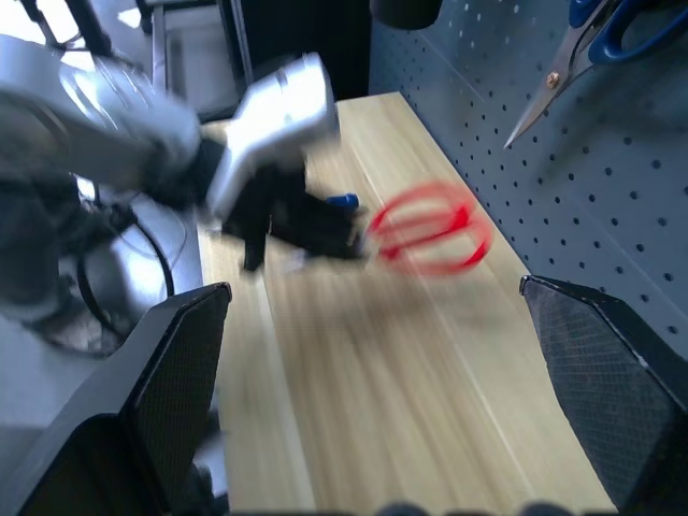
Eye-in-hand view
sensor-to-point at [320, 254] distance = 0.28 m
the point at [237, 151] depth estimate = 0.23 m
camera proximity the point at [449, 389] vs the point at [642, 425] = the point at [642, 425]
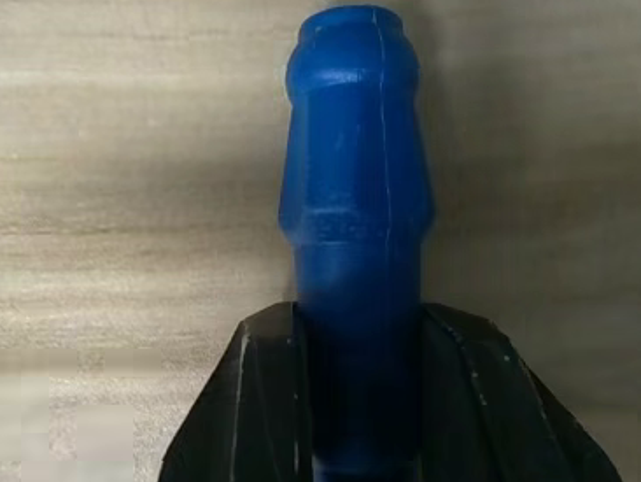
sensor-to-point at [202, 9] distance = 0.11 m
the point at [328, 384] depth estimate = 0.09 m
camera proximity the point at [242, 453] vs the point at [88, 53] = the point at [242, 453]
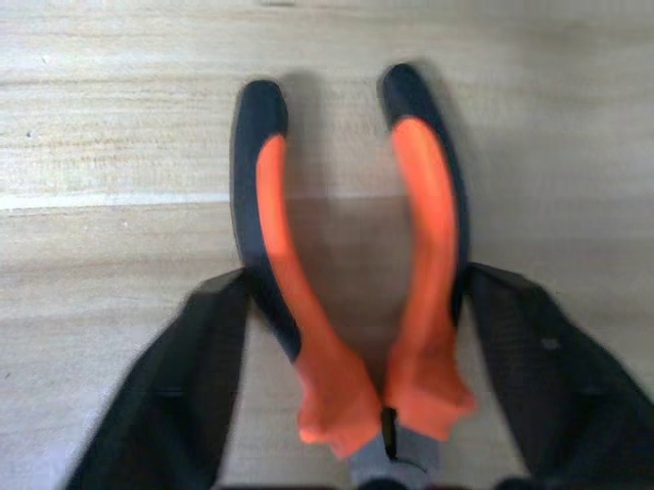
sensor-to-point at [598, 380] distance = 0.07 m
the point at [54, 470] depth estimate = 0.11 m
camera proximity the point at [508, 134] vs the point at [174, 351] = the point at [174, 351]
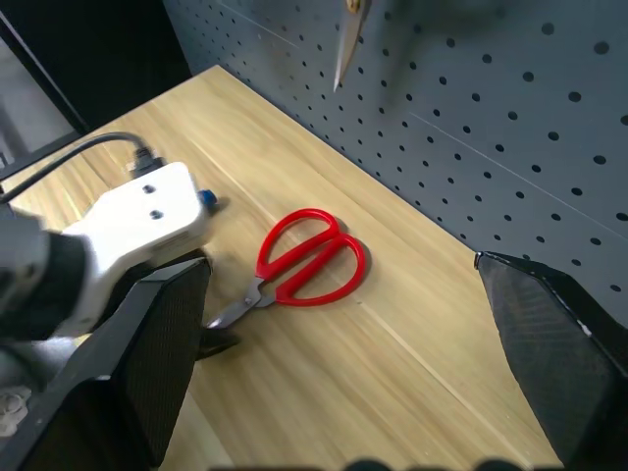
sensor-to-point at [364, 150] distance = 0.35 m
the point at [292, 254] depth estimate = 0.32 m
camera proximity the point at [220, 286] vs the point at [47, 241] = the point at [47, 241]
